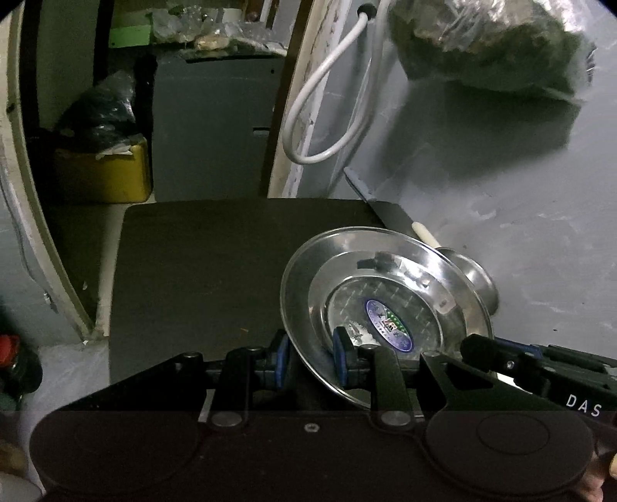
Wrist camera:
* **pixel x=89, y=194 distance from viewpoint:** 124 cm
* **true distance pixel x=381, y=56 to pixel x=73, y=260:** 150 cm
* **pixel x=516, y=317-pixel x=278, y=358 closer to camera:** pixel x=278, y=358
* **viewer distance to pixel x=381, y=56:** 49 cm
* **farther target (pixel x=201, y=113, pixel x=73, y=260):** pixel x=73, y=260
